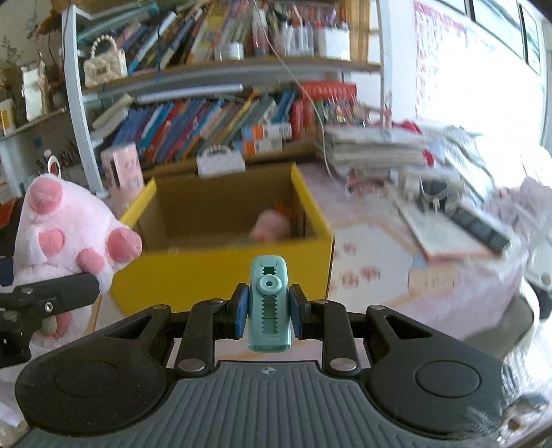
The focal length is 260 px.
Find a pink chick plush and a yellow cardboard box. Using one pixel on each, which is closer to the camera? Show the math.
Pink chick plush: pixel (273, 227), depth ≈ 37.1 cm
Yellow cardboard box: pixel (194, 224), depth ≈ 43.4 cm
Depths: 37.1 < 43.4
Closer to the camera: pink chick plush
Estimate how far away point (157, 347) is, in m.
0.066
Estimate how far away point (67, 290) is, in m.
0.100
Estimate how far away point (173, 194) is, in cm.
40.2
